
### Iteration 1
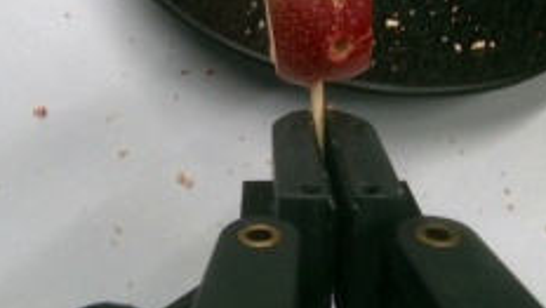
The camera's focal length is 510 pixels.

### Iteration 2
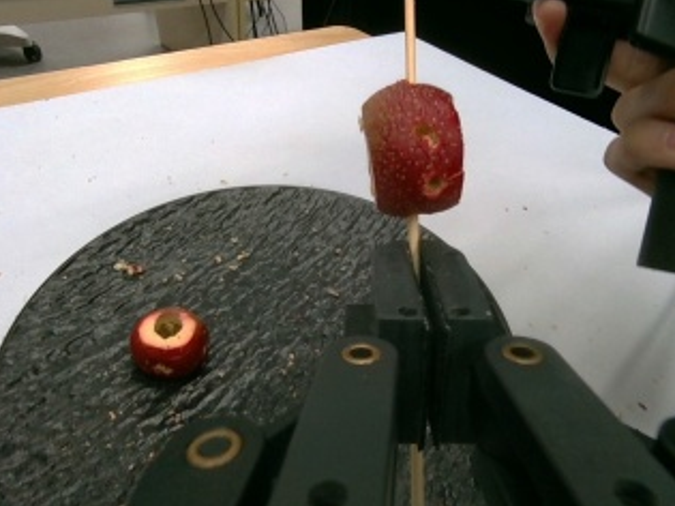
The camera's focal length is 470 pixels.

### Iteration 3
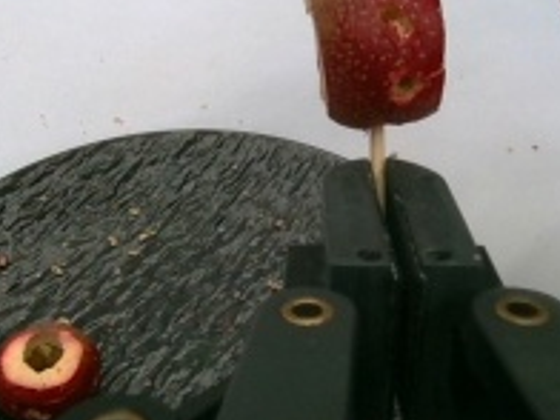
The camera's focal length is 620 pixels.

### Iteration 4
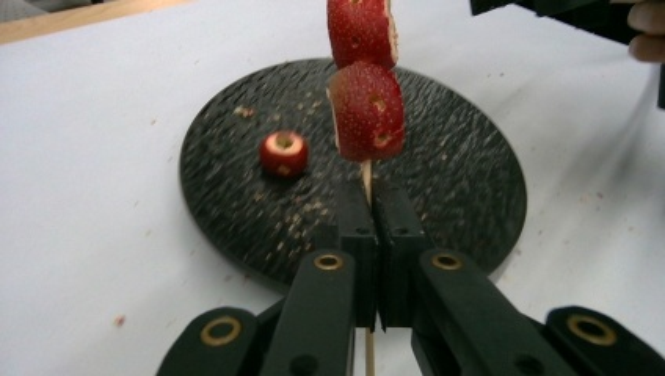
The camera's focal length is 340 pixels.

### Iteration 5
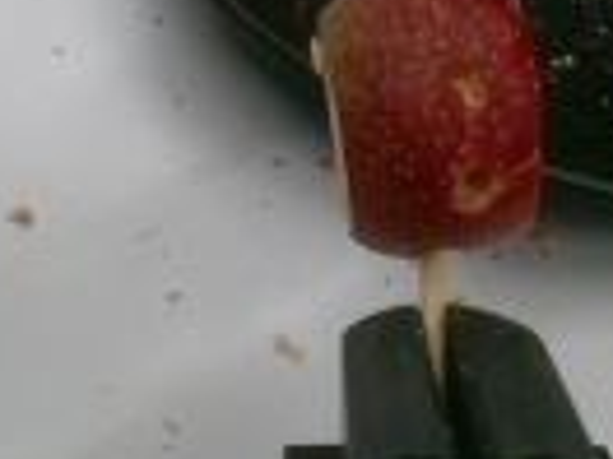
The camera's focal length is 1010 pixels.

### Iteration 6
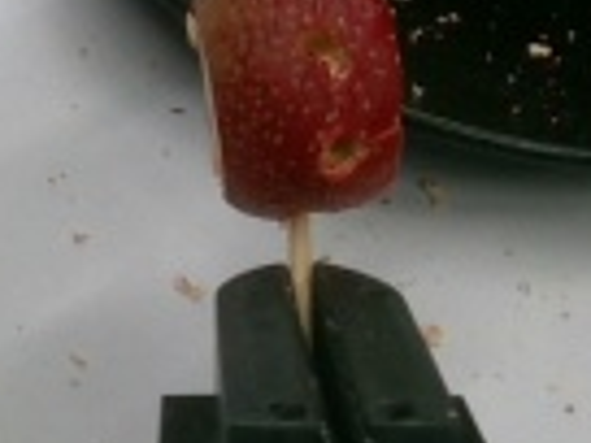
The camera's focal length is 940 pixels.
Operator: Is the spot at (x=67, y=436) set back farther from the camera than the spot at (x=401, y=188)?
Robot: Nope.
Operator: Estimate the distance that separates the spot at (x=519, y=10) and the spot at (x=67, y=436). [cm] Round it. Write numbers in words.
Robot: Fifteen centimetres.
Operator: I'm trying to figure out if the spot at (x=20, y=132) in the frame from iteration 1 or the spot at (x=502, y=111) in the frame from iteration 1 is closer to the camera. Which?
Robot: The spot at (x=20, y=132) in the frame from iteration 1.
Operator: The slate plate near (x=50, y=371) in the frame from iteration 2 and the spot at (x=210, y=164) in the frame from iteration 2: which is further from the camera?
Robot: The spot at (x=210, y=164) in the frame from iteration 2.
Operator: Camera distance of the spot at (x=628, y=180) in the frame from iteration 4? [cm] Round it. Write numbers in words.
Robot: Twenty-five centimetres.
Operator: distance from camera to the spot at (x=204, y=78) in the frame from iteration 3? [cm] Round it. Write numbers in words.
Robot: Thirty-three centimetres.
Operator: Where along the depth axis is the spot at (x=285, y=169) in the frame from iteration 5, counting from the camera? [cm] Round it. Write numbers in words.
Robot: Twenty centimetres.
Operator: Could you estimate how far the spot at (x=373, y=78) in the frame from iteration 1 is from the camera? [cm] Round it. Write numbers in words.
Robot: Sixteen centimetres.
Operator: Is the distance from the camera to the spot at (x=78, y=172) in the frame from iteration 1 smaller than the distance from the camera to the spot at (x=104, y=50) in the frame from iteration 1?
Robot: Yep.
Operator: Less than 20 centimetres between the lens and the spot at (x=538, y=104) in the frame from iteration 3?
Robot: Nope.
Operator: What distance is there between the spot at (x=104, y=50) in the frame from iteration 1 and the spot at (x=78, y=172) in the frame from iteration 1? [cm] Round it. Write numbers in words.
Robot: Five centimetres.
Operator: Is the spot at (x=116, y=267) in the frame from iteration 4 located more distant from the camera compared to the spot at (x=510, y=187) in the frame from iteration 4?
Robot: Nope.
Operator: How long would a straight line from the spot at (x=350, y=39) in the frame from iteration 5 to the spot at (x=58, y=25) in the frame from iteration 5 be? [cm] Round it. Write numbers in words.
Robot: Fourteen centimetres.
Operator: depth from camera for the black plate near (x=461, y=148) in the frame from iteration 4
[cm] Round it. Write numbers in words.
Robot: Twenty-three centimetres.
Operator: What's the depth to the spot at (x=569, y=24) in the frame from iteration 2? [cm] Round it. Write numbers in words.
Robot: Fifteen centimetres.
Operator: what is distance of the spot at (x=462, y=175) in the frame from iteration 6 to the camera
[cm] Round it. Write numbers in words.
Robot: Twenty centimetres.
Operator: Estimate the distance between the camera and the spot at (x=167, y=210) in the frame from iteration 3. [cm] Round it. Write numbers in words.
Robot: Twenty-four centimetres.
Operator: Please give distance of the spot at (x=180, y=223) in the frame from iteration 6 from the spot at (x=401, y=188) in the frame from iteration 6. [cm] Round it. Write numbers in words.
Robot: Five centimetres.
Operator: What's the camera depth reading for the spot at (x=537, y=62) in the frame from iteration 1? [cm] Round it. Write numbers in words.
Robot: Eighteen centimetres.
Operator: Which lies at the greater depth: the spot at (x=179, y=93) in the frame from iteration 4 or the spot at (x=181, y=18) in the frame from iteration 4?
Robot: The spot at (x=181, y=18) in the frame from iteration 4.
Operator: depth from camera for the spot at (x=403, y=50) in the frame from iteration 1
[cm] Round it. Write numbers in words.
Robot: Eighteen centimetres.
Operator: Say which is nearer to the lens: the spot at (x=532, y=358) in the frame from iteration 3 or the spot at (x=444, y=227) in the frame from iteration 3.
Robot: The spot at (x=532, y=358) in the frame from iteration 3.
